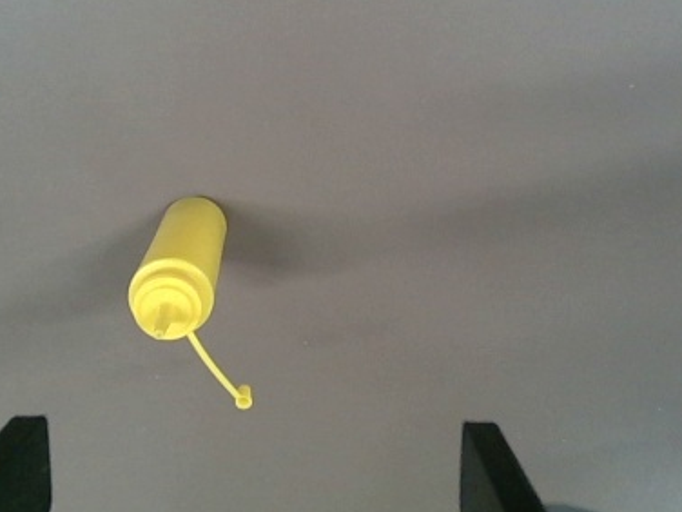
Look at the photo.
Taken left-right from the claw, the yellow squeeze bottle is located 6.4 centimeters to the left.
The yellow squeeze bottle lies at roughly 39.7 centimeters from the camera.
